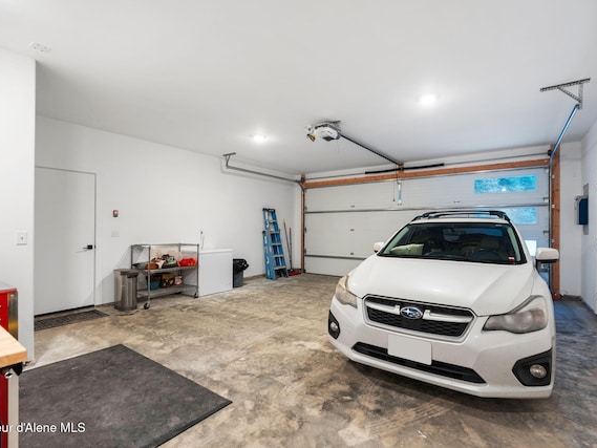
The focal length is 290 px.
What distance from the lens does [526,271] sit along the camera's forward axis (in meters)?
2.05

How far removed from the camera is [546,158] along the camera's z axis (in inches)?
209

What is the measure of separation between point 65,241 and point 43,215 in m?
0.46

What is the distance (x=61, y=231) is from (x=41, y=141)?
4.30 ft

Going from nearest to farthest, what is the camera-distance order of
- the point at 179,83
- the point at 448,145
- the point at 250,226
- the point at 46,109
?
the point at 179,83, the point at 46,109, the point at 448,145, the point at 250,226

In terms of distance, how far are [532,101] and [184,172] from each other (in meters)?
5.87

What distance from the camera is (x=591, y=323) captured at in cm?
374

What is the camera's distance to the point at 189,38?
253 cm

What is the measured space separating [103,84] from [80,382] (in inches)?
120

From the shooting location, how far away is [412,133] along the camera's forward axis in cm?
481

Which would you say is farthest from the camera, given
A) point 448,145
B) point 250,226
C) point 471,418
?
point 250,226

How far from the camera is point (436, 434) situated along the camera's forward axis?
1.73m

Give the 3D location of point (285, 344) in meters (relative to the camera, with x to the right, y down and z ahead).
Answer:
(-0.13, 1.33, 3.19)

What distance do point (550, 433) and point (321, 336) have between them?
2.13 metres

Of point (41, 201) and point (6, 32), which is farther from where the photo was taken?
point (41, 201)

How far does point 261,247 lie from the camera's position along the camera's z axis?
7.75 metres

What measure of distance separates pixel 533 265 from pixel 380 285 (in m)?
1.27

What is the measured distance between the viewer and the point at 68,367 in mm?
2741

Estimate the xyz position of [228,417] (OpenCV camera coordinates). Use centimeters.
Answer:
(-47, 130, 198)

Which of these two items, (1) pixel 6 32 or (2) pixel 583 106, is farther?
(2) pixel 583 106

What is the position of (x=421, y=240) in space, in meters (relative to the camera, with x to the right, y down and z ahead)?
(1.25, 0.17, 2.87)

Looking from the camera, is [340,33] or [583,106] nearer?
[340,33]

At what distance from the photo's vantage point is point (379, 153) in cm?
607
